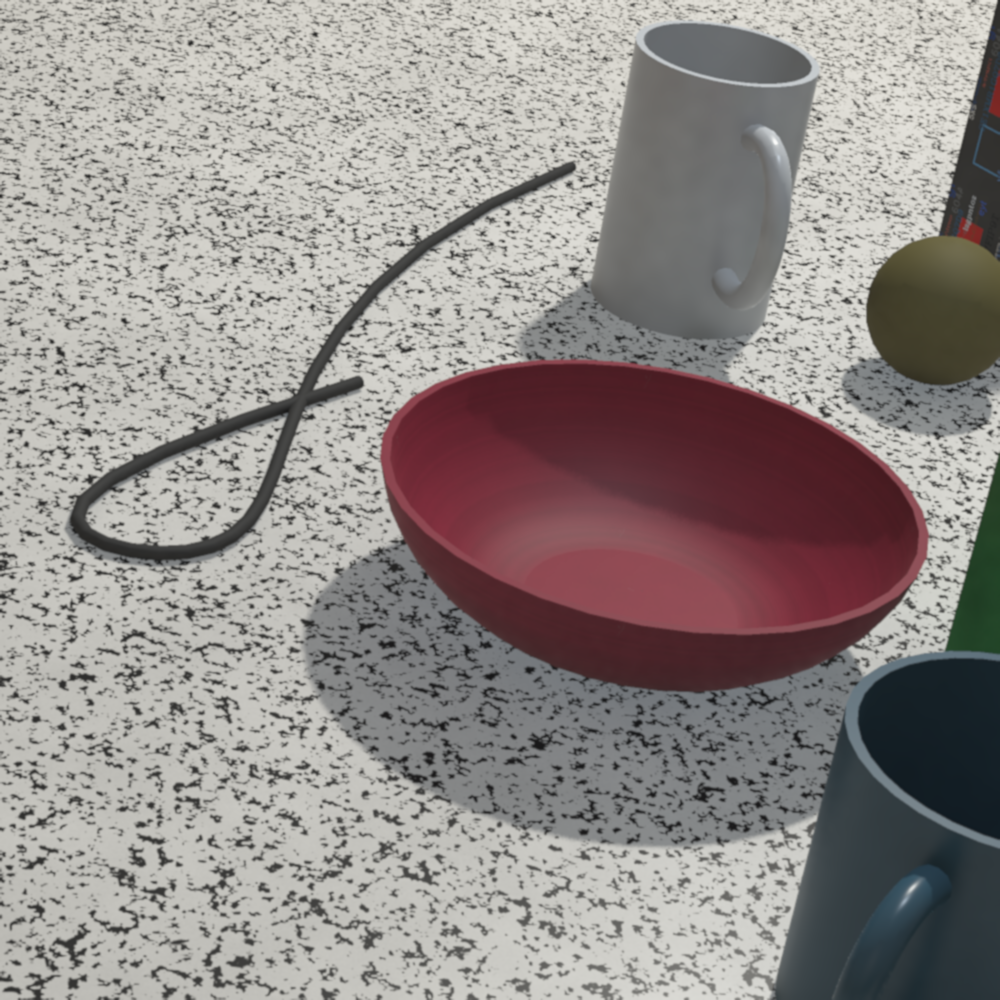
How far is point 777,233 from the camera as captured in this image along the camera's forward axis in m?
0.934

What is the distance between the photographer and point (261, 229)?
1021 millimetres

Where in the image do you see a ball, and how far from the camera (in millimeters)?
[937, 310], 951 millimeters

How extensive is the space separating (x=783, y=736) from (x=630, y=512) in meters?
0.117

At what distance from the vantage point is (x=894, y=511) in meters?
0.801

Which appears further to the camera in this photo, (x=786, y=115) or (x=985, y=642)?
(x=786, y=115)

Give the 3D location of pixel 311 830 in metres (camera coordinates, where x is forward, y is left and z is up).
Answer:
(0.679, 0.050, -0.087)

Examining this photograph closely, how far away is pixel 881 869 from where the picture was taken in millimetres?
593

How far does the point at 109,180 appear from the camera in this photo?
1.041m

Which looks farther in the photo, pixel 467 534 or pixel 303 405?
pixel 303 405

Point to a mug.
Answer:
(703,178)

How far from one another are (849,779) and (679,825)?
0.113 metres

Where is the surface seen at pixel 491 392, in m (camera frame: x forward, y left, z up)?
(0.832, 0.003, 0.035)

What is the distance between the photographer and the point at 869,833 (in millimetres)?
594

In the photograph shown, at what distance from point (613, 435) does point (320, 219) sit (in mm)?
236

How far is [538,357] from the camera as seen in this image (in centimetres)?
95.6

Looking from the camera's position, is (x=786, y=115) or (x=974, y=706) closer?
(x=974, y=706)

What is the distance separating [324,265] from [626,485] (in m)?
0.207

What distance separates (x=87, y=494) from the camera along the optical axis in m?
0.807
